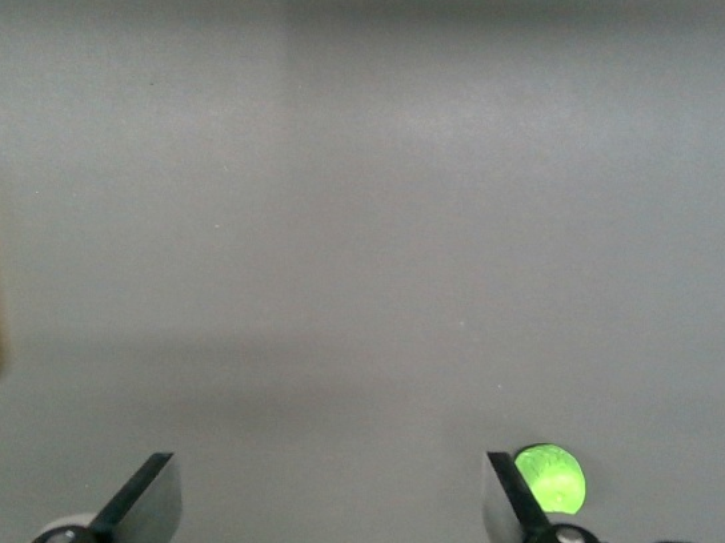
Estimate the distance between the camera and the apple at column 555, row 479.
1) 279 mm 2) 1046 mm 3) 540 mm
3) 540 mm
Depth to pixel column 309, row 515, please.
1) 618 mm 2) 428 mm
1) 618 mm
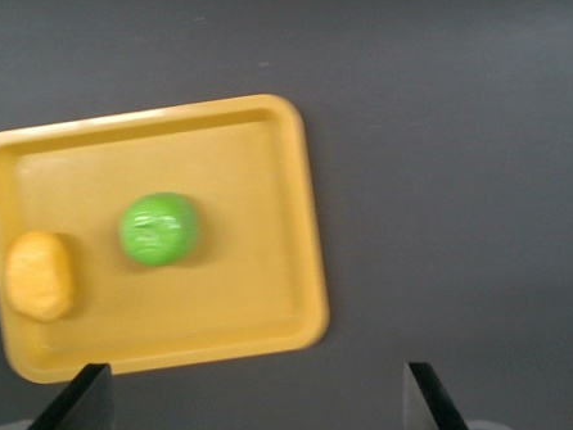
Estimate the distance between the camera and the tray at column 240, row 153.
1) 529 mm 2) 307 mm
1) 529 mm
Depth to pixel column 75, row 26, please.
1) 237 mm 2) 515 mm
2) 515 mm
